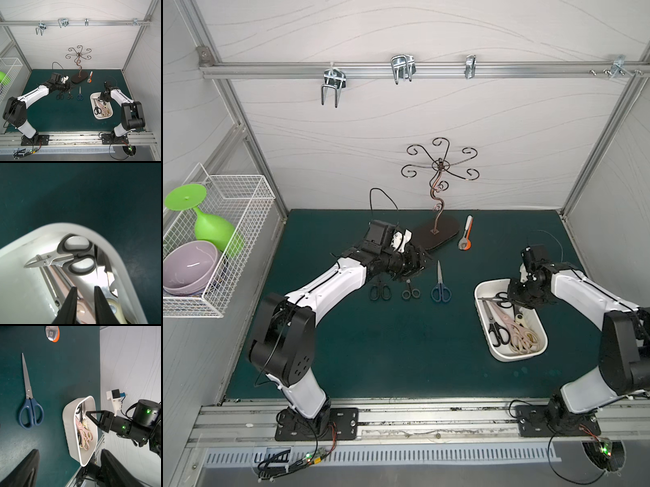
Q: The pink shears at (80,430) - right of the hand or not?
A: Yes
